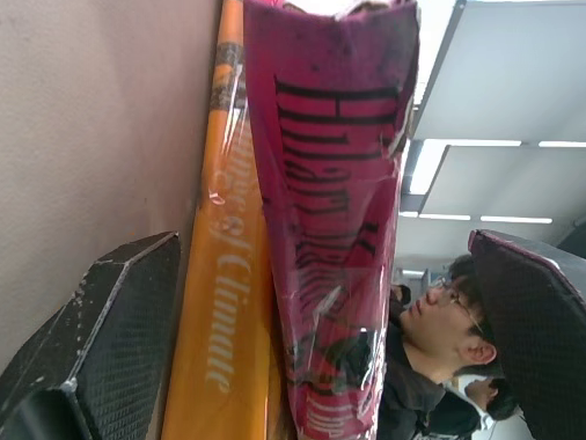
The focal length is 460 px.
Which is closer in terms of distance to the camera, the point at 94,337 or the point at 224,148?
the point at 94,337

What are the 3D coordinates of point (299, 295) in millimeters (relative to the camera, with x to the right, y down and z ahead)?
(1, 15, 89)

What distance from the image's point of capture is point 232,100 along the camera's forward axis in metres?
0.121

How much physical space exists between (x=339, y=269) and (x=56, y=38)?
0.207 feet

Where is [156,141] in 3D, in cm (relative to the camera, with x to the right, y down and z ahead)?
(-3.1, -1.8, 10.2)

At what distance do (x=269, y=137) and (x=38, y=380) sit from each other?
4.5 centimetres

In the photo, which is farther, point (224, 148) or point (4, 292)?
point (224, 148)

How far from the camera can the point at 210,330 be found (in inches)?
4.18

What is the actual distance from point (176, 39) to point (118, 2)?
0.84 inches

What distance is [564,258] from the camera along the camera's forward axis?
7.6cm

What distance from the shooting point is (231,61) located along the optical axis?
0.411 ft

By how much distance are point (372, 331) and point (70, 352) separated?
0.187ft

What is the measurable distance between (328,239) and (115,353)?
37 mm

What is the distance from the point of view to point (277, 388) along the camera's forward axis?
111 mm

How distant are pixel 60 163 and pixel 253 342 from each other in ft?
0.186

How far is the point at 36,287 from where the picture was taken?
68mm

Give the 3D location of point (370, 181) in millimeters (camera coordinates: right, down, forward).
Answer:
(11, -6, 68)

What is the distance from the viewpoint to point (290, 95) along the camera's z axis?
62 mm

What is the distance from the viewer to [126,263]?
7.7 cm

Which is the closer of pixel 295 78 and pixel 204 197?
pixel 295 78

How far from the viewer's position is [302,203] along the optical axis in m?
0.071
